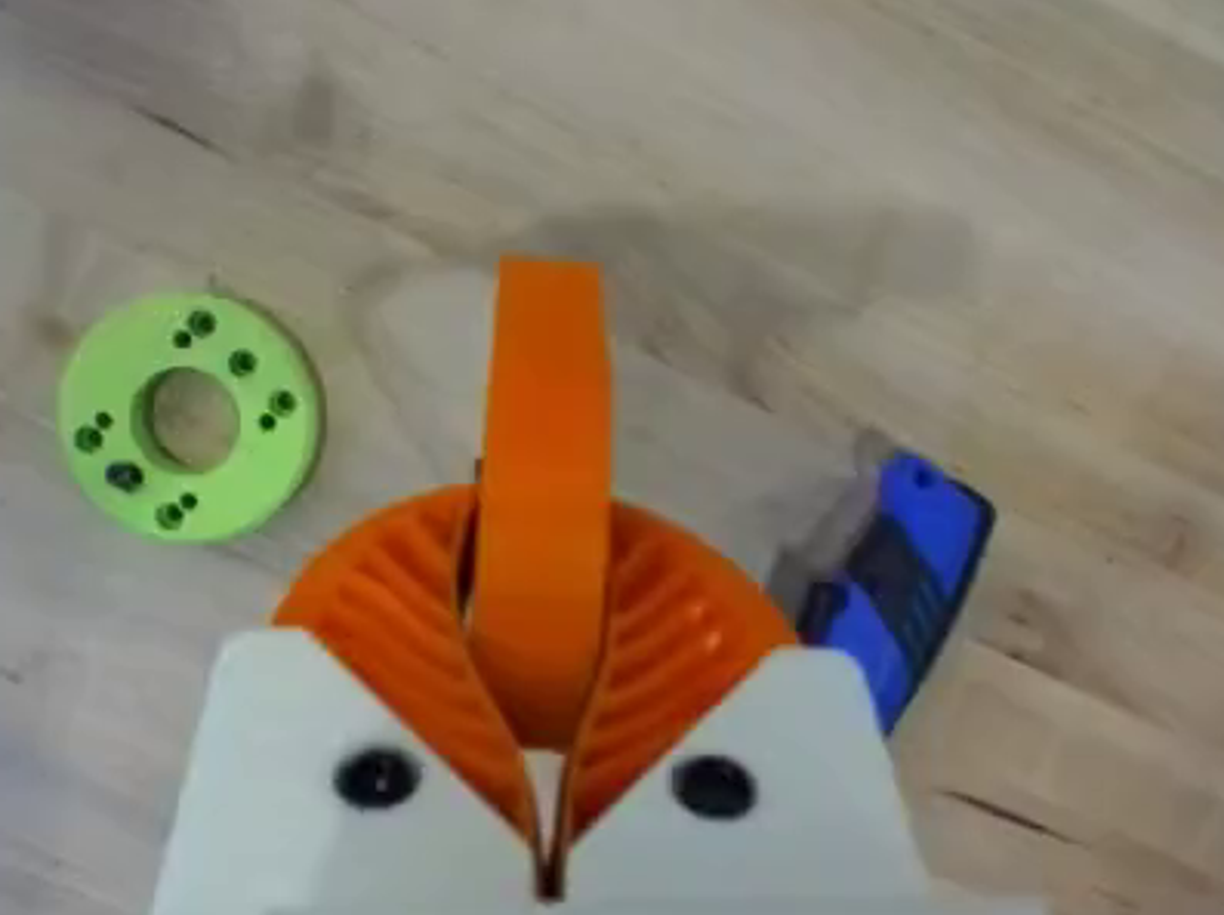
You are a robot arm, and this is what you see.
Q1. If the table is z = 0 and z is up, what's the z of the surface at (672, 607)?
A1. Approximately 28.6 centimetres

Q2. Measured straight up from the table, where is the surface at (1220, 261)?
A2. Approximately 0.0 centimetres

